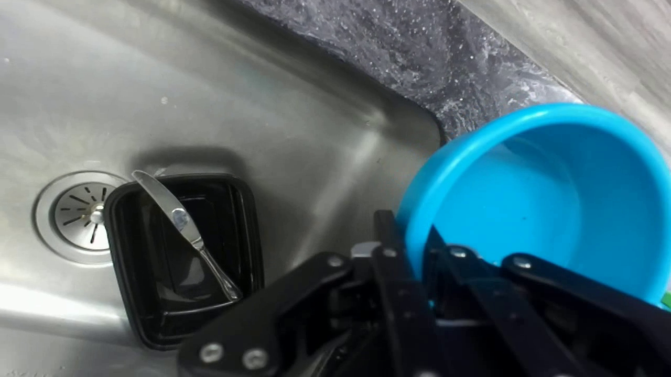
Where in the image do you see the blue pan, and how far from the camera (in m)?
[550, 204], 0.181 m

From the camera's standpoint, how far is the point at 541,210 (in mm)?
181

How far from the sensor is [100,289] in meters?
0.455

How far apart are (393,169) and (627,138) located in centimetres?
30.7

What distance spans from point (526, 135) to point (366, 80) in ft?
0.571

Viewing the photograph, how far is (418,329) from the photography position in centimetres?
8.4

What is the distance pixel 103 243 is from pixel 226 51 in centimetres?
25.8

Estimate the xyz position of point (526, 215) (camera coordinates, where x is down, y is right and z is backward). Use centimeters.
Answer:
(1.2, 8.9, -18.0)

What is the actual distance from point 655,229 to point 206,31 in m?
0.384

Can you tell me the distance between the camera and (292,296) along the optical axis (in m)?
0.103

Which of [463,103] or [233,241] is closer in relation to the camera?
[463,103]

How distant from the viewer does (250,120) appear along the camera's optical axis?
1.419 feet

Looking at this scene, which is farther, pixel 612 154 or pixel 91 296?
pixel 91 296

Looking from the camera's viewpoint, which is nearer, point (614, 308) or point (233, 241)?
point (614, 308)

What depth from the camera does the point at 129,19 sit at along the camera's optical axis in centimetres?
36.1

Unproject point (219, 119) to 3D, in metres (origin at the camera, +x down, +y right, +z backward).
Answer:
(-0.078, -0.127, -0.423)

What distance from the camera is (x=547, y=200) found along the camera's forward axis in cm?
18.0

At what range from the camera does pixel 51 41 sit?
34.9 cm

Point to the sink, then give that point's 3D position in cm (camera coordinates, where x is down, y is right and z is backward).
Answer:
(236, 93), at (-10.4, -10.7, -41.6)
